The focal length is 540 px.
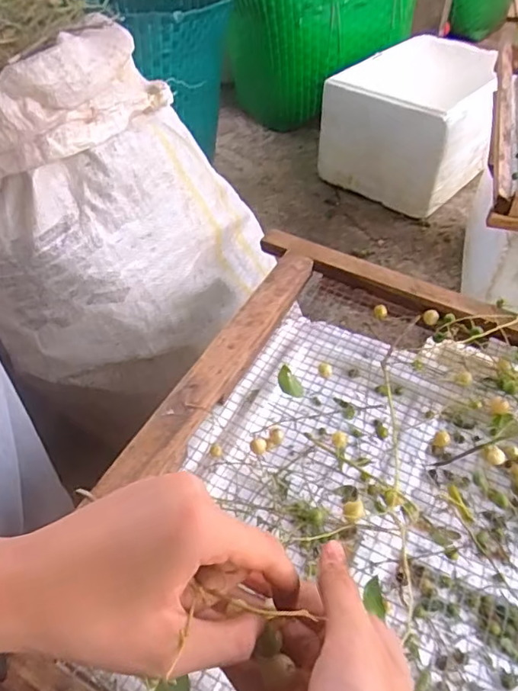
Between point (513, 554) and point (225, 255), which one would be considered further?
point (225, 255)

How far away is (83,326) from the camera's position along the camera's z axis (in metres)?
0.557

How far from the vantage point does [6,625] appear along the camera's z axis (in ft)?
0.691

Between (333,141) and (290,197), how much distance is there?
0.594 ft

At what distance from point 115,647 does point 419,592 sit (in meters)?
0.256

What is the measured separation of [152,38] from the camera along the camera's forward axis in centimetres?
112.7

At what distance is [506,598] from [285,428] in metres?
0.203

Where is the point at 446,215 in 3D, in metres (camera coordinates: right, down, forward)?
(0.490, -0.340, 1.404)

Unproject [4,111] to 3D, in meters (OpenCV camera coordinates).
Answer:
(-0.201, -0.185, 0.424)

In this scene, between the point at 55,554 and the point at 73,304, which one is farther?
the point at 73,304

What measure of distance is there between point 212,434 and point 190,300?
221 millimetres

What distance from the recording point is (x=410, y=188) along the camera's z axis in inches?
52.82

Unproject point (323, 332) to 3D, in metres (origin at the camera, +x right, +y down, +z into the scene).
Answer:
(0.066, -0.014, 0.548)

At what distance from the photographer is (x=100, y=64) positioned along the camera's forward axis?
1.508ft

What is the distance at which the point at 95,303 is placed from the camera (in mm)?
533

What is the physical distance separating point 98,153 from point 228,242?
8.87 inches

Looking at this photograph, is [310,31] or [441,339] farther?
[310,31]

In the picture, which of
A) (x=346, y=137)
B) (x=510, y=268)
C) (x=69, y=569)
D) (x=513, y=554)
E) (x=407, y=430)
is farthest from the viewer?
(x=346, y=137)

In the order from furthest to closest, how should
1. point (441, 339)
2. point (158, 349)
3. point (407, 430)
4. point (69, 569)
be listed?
point (158, 349) > point (441, 339) > point (407, 430) > point (69, 569)

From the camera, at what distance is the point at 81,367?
607 mm

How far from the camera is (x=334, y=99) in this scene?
1.331 m

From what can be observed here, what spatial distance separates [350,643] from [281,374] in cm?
30.1

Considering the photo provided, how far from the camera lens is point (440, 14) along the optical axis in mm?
2317
